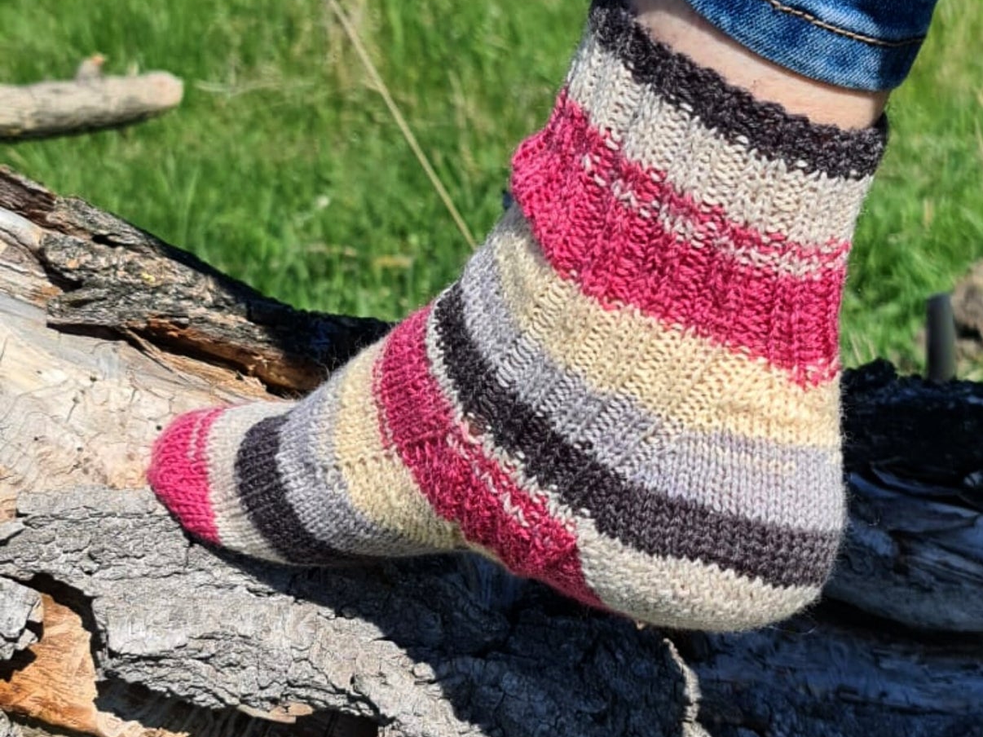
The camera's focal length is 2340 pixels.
How far from the camera would you say the striped knitted sock at (592, 367) is?
Options: 400 mm | 1278 mm | 715 mm
715 mm
Between the striped knitted sock at (592, 367) and the point at (544, 668), how far is it?
Options: 64 mm | 137 mm | 30 mm
137 mm
what's the real distance the point at (961, 518) to the point at (59, 312)
Options: 335 mm | 194 mm | 112 mm
335 mm
ok so the point at (870, 77) and the point at (961, 518), which one is further away from the camera in this shot
Options: the point at (870, 77) | the point at (961, 518)
the point at (961, 518)
In this picture, how far from the camera is the point at (59, 312)?
Options: 425 mm | 834 mm | 111 mm | 217 mm
834 mm
